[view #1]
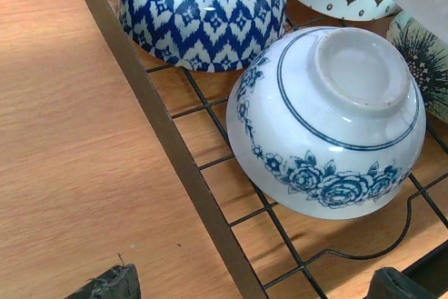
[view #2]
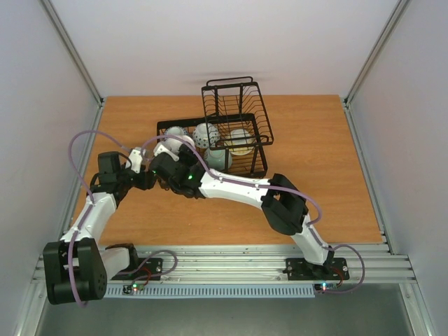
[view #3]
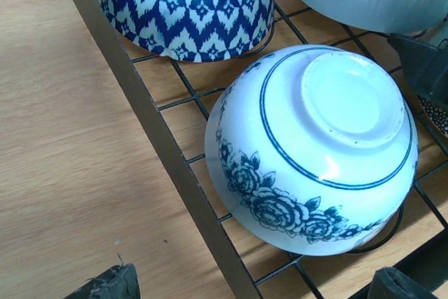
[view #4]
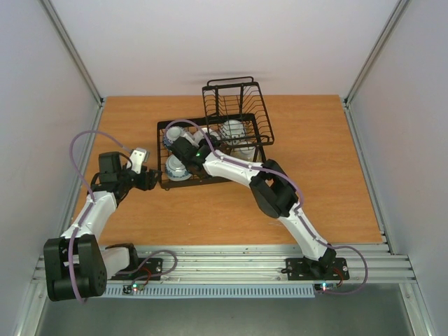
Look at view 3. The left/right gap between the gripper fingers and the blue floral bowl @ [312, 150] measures 24 millimetres to the right.
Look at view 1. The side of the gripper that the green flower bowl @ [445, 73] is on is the right.
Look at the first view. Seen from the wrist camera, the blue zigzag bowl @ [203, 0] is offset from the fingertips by 28 millimetres to the left.
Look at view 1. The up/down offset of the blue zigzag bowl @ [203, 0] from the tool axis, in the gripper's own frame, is 67 millimetres up.
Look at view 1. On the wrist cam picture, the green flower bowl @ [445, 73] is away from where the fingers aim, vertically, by 25 millimetres up.
